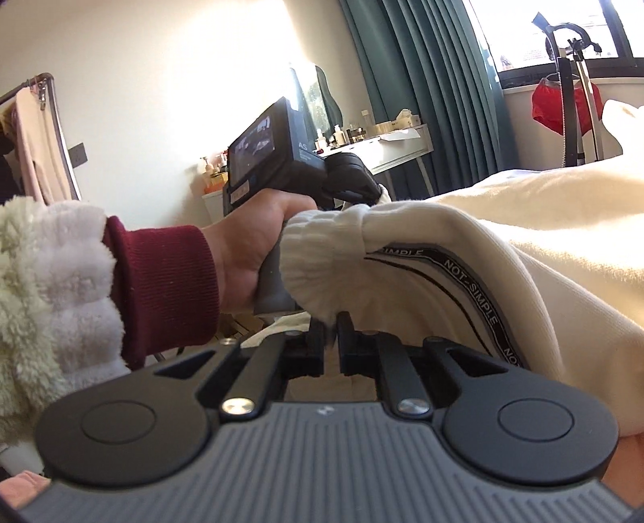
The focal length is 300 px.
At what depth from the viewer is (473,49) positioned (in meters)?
1.157

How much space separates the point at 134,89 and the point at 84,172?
0.455 metres

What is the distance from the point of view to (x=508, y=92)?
1215 mm

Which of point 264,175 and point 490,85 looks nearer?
point 264,175

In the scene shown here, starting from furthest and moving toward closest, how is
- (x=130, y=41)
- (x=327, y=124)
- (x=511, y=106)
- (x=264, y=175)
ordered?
1. (x=327, y=124)
2. (x=511, y=106)
3. (x=130, y=41)
4. (x=264, y=175)

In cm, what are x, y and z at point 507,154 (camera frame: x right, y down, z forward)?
(96.9, -49.0, 133.3)

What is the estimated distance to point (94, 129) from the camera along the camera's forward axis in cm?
98.4

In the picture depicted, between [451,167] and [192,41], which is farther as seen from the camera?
[451,167]

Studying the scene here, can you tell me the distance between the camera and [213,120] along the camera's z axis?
1295 mm

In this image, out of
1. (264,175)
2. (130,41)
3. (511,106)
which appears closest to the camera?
(264,175)

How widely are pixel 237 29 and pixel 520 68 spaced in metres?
1.538

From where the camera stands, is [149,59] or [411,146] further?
[411,146]

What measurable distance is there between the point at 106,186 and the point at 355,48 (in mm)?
1757

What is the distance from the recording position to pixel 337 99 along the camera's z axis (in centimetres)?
168.8

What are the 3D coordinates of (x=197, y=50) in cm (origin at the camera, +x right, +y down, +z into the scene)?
(-66.0, -100.0, 118.8)

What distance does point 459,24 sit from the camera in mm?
1132

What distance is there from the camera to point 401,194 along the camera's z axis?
1.974m

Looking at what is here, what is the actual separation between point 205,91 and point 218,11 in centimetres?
54.2

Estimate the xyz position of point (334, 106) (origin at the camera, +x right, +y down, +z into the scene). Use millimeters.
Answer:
(49, -827, 1633)

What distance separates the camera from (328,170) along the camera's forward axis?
273mm

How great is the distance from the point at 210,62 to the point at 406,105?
46.48 inches

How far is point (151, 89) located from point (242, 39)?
57.2 centimetres

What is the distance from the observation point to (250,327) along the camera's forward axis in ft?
4.182
